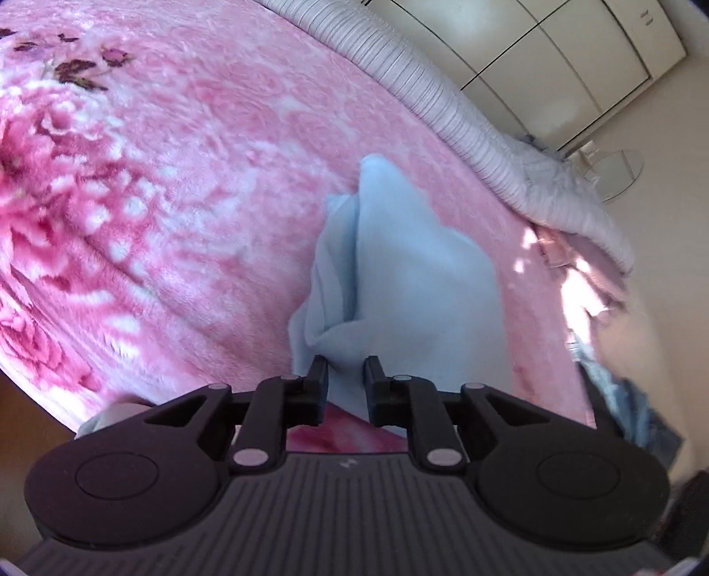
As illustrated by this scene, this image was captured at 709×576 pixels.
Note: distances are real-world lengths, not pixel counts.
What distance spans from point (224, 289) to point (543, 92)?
240.1cm

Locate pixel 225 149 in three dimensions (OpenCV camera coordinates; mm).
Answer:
(-102, -117, 245)

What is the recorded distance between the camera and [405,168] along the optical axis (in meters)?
0.52

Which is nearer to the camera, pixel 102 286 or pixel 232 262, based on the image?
pixel 102 286

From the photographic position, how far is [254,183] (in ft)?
0.81

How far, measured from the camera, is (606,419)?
56.3cm

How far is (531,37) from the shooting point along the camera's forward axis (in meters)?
1.42

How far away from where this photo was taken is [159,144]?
19.7cm

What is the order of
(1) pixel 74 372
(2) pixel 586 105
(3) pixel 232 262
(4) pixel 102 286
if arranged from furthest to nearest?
(2) pixel 586 105 > (3) pixel 232 262 > (4) pixel 102 286 > (1) pixel 74 372

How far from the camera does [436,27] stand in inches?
59.03

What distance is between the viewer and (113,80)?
0.614 feet

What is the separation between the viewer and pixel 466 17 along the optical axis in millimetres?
1414

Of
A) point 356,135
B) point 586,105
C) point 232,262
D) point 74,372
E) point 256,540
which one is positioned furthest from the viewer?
point 586,105

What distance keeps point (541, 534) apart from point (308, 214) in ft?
0.88

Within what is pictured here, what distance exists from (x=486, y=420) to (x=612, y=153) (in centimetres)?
239.8

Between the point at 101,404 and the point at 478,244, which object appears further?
the point at 478,244

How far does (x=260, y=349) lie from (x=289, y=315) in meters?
0.03

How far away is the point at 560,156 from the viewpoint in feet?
5.09

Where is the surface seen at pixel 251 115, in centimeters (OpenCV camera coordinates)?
(-9.9, -17.9, 29.8)

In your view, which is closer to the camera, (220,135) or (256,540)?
(256,540)

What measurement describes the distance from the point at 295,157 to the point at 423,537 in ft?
1.05

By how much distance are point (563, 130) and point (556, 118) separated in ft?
0.35

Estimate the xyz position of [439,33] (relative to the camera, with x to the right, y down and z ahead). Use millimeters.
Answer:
(545, -1564, 1526)
